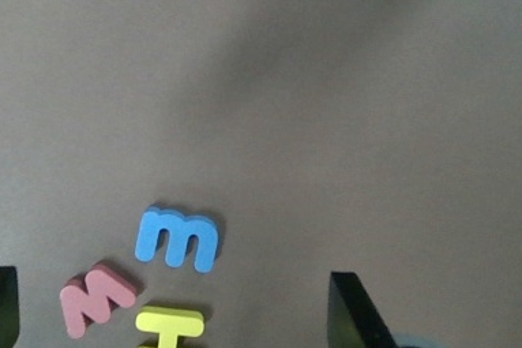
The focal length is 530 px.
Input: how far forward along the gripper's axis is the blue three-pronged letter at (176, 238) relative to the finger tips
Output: It's 76 mm.
